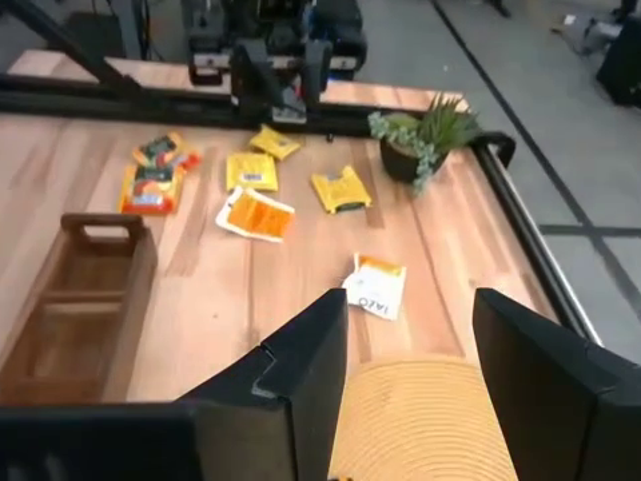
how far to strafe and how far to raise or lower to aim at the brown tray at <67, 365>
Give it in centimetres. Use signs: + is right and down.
(-27.5, +17.5)
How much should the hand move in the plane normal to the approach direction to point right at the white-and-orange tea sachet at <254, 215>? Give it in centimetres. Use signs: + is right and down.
(-16.0, +10.4)
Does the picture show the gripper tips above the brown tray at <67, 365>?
yes
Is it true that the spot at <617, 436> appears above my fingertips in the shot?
no
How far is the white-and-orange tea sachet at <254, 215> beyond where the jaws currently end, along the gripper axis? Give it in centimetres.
40.2
